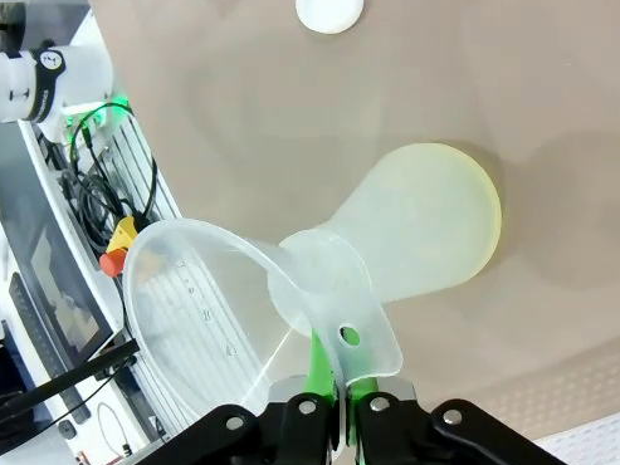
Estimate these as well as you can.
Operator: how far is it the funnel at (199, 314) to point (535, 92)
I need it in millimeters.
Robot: about 245 mm
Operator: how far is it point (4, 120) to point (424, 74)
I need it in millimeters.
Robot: about 621 mm
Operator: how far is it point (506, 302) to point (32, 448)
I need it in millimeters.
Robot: about 2635 mm
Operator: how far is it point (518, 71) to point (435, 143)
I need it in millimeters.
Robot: about 77 mm
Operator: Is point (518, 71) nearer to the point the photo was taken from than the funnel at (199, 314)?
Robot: no
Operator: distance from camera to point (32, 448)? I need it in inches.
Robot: about 78.3 in
